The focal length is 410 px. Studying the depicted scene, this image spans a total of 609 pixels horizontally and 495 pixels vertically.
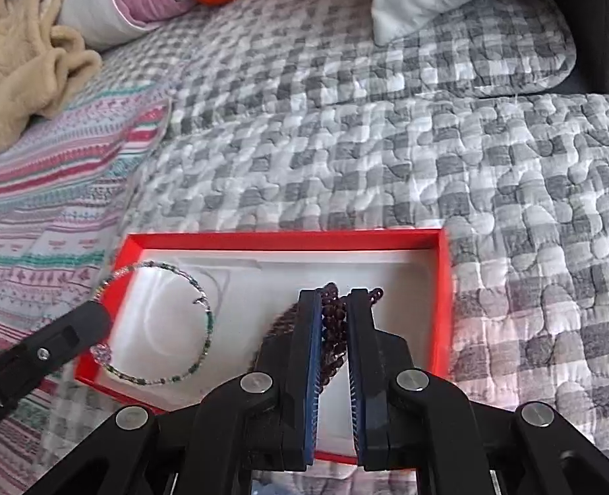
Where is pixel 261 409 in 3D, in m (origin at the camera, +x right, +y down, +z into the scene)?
(-0.009, 0.032, 0.076)

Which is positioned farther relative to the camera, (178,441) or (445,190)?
(445,190)

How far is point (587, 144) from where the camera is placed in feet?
0.662

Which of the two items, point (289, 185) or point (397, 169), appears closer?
point (397, 169)

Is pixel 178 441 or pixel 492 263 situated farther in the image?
pixel 492 263

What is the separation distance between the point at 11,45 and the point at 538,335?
3.393 ft

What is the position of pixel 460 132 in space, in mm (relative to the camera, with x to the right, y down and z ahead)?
(105, -76, 251)

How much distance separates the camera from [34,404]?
0.327m

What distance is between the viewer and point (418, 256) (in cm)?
16.6

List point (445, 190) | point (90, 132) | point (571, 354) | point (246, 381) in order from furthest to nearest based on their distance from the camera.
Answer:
point (90, 132) → point (445, 190) → point (571, 354) → point (246, 381)

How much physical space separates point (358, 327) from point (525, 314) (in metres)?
0.123

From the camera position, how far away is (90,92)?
652mm

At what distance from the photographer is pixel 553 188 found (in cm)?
20.1

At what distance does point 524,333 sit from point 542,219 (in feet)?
0.220

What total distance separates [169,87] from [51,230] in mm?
246

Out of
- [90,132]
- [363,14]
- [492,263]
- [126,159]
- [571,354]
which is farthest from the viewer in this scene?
[90,132]

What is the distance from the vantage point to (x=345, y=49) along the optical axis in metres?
0.374

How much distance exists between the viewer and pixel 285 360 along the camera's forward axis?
0.302 ft

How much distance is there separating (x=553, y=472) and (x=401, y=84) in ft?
1.082

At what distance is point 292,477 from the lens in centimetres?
17.9

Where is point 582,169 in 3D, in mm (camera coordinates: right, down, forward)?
(166, -43, 198)

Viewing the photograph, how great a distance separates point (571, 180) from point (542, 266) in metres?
0.062

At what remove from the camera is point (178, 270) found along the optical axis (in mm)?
224
